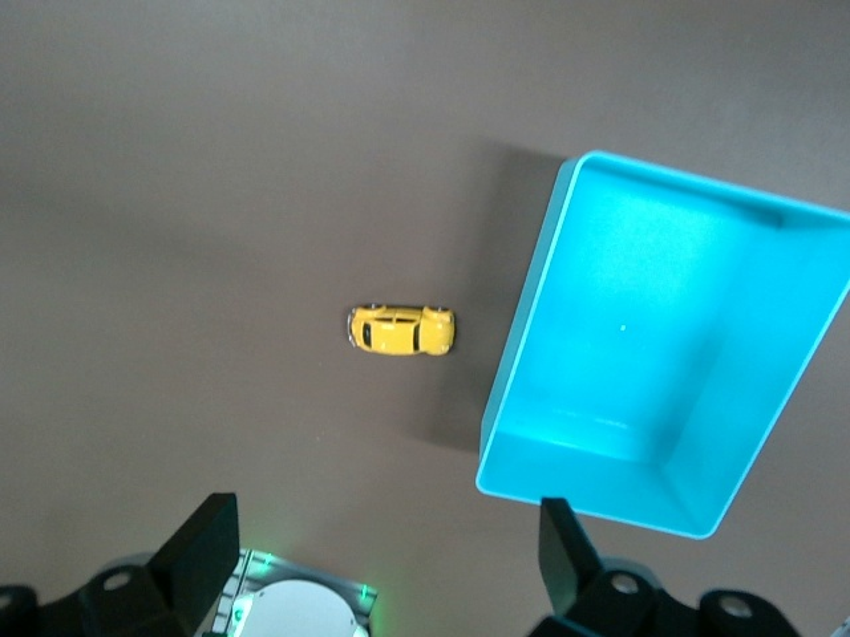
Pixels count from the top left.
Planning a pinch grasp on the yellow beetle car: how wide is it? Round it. It's about 5 centimetres across.
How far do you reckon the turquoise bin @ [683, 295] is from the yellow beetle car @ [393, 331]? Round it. Around 30 centimetres.
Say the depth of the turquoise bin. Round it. 52 centimetres or so.
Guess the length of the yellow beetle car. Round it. Best guess, 11 centimetres.
